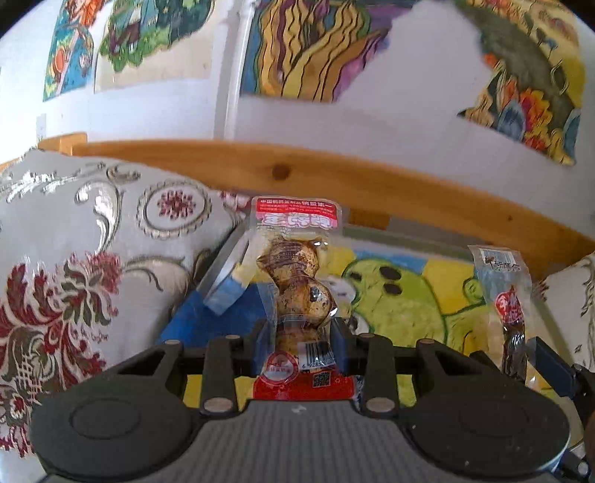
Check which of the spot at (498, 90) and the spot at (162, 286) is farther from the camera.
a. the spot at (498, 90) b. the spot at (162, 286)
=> a.
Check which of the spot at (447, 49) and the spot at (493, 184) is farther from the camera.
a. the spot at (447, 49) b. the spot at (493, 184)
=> b.
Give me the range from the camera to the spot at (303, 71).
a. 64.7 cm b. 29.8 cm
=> b.
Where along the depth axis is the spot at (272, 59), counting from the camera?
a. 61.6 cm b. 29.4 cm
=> b.
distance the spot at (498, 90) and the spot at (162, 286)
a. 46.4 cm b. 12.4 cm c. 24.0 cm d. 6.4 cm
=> a.
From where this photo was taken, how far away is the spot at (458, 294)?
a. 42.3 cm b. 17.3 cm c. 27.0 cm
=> c.
